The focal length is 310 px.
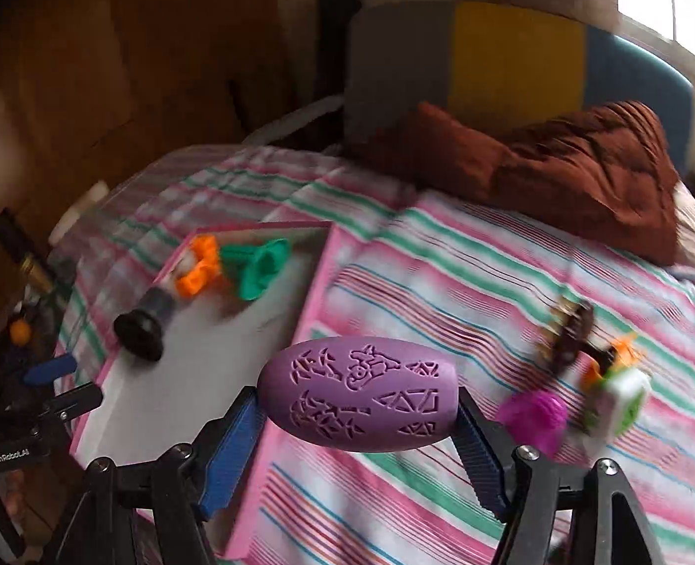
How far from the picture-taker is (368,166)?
0.440 meters

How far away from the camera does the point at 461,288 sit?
26.7 centimetres

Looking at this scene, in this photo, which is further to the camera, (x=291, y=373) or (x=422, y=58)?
(x=422, y=58)

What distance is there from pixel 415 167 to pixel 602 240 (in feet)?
0.860

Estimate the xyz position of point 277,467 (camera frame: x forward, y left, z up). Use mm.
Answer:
(172, 48, -121)

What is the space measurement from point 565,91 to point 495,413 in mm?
826

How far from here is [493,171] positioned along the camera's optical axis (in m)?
0.330

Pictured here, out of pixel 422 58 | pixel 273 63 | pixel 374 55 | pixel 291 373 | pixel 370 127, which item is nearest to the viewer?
pixel 291 373

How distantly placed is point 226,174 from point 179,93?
0.725 m

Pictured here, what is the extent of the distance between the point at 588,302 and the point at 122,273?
59.5 cm

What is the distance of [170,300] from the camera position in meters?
0.264

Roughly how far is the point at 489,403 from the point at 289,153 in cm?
52.0

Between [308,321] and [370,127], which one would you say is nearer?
[308,321]

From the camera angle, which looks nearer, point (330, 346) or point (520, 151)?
point (330, 346)

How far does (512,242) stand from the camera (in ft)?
0.988

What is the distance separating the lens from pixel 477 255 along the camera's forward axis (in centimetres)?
29.1

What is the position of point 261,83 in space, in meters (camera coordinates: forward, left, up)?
(1.122, 0.386, 0.900)

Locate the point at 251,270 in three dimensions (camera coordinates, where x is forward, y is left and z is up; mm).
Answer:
(261, 85, 12)

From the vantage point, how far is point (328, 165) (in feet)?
1.513

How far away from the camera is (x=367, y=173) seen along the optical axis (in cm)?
42.6

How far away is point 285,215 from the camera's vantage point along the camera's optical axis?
0.375 metres

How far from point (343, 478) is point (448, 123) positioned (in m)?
0.382

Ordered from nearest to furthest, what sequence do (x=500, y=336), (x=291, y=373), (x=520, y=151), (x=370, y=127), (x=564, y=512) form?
(x=291, y=373)
(x=564, y=512)
(x=500, y=336)
(x=520, y=151)
(x=370, y=127)
